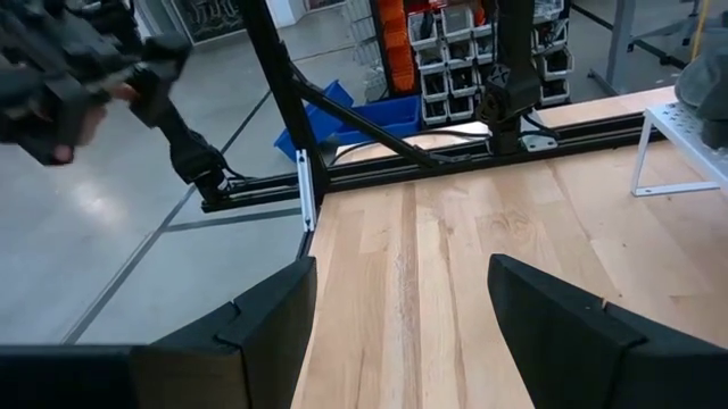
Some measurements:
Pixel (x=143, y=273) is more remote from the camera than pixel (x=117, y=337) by 36 cm.
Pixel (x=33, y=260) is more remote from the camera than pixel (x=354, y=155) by 172 cm.
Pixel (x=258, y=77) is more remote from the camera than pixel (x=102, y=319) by 260 cm.
